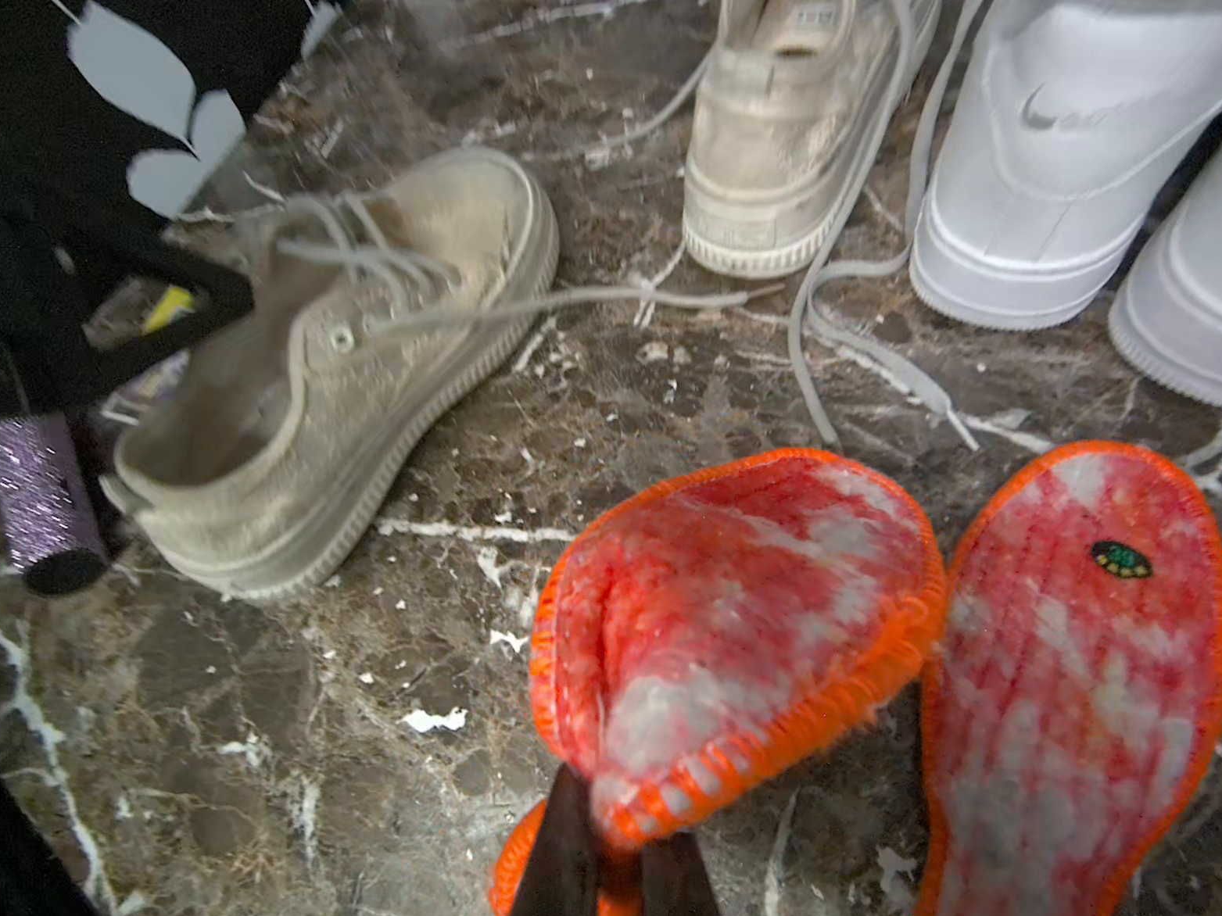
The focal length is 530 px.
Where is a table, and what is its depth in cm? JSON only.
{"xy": [270, 731], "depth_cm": 24.9}
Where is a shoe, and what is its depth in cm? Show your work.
Position in the image: (351, 391)
Edges: (166, 560), (503, 153)
Size in pixels = √((503 − 166)² + (560 − 153)²) = 528 px
True size ≈ 24.8 cm
Depth = focal length × true size / size in pixels = 530 × 24.8 / 528 = 24.9 cm
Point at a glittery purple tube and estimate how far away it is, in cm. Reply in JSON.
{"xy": [38, 496], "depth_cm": 31.5}
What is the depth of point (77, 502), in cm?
32.3
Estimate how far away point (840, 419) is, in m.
0.23
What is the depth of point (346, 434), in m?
0.23
